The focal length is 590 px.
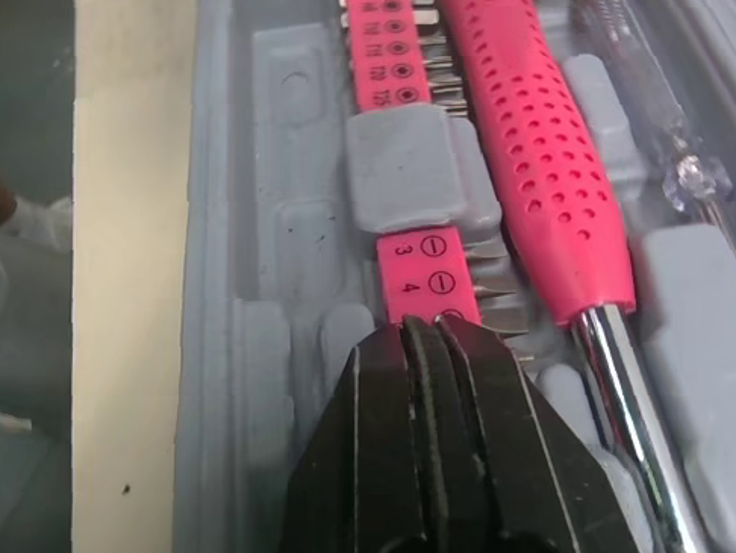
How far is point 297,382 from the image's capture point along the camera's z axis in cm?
10.7

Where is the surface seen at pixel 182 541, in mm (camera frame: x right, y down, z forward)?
(-28, 40, 89)

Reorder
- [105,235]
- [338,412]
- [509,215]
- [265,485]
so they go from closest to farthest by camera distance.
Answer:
[338,412], [265,485], [509,215], [105,235]

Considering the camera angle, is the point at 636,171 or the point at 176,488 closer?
the point at 176,488

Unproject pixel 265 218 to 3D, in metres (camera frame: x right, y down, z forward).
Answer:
(-0.022, -0.012, 0.127)

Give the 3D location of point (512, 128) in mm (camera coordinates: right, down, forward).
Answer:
(30, -31, 121)

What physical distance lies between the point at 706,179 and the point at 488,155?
4.5 centimetres

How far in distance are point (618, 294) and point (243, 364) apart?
0.068 meters

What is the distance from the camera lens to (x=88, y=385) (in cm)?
12.4

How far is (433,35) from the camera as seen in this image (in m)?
0.146

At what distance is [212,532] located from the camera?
8.9cm

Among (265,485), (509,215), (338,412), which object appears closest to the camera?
(338,412)

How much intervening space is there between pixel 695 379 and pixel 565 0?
0.338 feet

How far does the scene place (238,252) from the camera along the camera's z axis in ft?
0.385

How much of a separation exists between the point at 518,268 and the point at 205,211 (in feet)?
0.206

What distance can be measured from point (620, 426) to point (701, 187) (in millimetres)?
55

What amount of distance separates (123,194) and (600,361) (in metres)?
0.116

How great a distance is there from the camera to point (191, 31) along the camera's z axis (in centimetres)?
17.5

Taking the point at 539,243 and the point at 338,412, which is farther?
the point at 539,243

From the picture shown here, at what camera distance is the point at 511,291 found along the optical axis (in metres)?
0.113

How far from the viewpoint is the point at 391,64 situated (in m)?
0.137

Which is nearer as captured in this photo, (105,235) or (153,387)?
(153,387)

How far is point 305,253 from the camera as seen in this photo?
123mm
